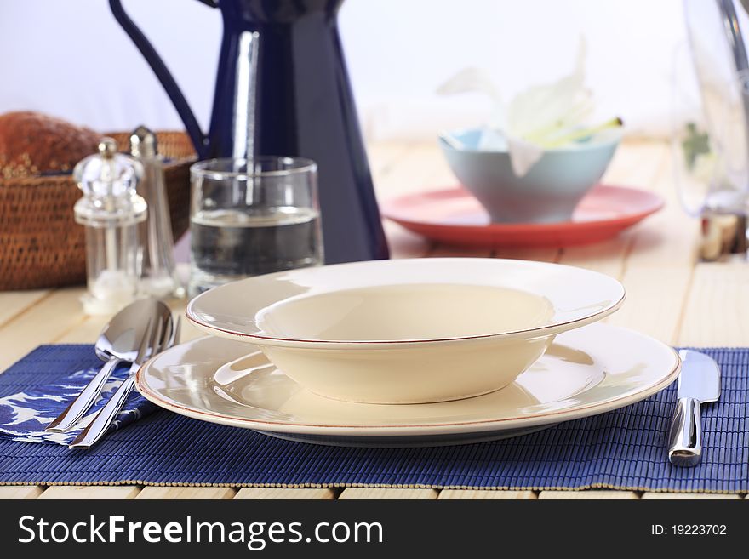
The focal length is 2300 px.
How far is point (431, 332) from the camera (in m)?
1.21
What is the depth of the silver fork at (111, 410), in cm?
124.2
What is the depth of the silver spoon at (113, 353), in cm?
131.7
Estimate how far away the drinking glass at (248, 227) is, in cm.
144.1
